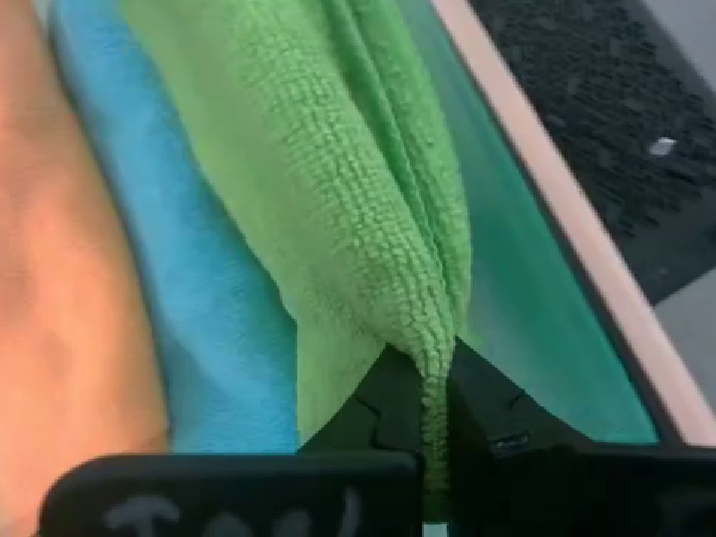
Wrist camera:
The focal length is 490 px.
I want to know how far the point at (555, 293) is from the camera. Use cm.
Answer:
Roughly 15.9 cm from the viewpoint.
Which is closer to the camera if you compare the point at (530, 33) and the point at (54, 133)?
Answer:
That's the point at (54, 133).
I want to know how far the point at (267, 357) is from the camera. Use cm.
Answer:
Maybe 16.2 cm.
